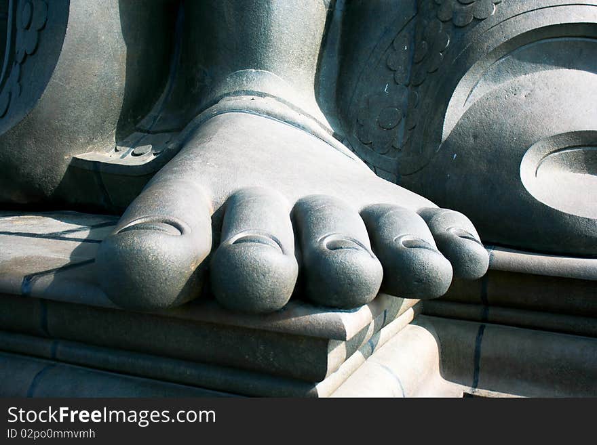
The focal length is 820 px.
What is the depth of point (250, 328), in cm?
203.0
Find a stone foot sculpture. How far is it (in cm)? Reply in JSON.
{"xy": [281, 225], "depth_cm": 211.0}
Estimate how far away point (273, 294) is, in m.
1.872
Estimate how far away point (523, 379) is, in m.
2.738
